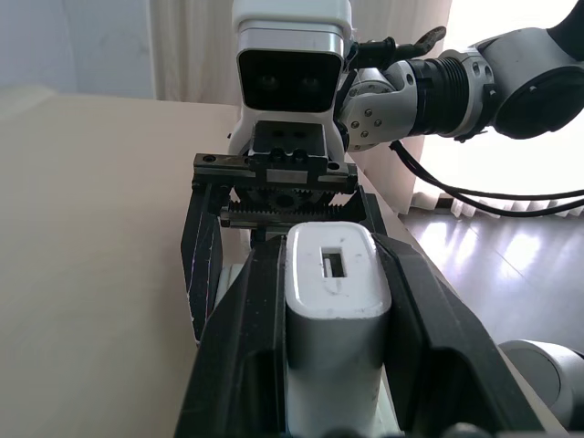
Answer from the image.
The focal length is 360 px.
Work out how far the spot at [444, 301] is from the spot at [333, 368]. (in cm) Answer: 2.7cm
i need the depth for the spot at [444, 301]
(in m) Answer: 0.066m
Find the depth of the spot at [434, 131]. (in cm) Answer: 26.7cm
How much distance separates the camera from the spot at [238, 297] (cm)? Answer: 6.9cm
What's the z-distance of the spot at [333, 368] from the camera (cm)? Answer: 7.5cm
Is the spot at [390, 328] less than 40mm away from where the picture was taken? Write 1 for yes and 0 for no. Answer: 0
